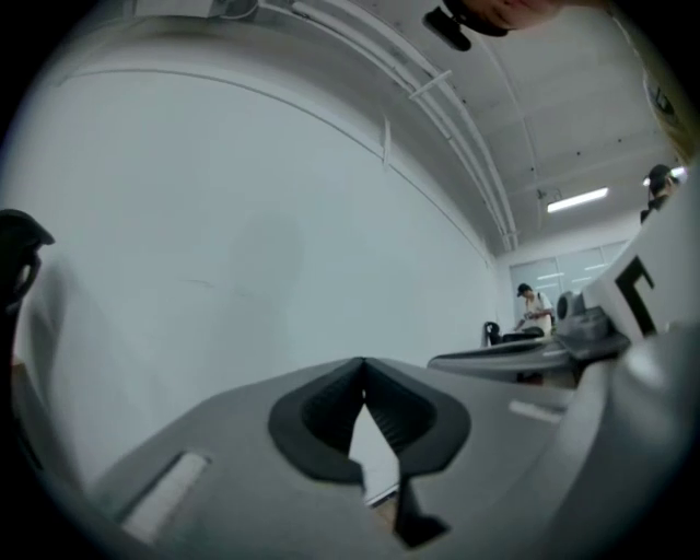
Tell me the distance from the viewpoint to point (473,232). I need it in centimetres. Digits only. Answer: 210.7
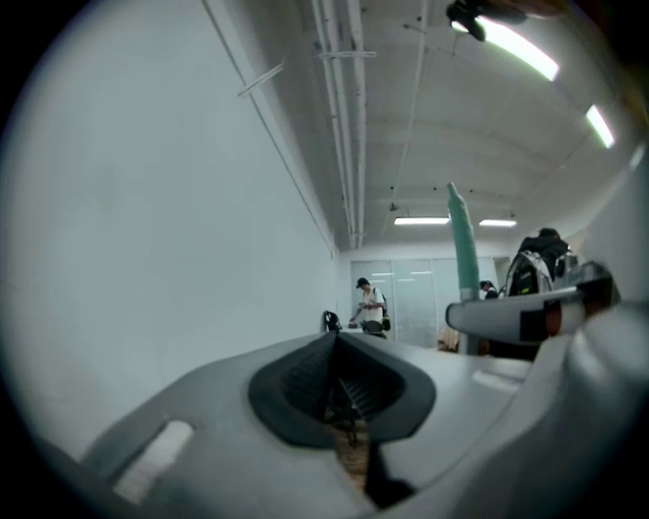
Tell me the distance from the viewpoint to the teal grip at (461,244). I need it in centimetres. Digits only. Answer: 12.3
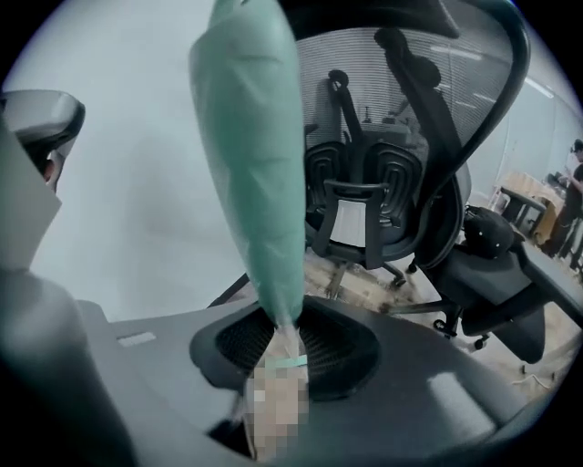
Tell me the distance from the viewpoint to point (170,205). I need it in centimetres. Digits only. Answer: 38.8
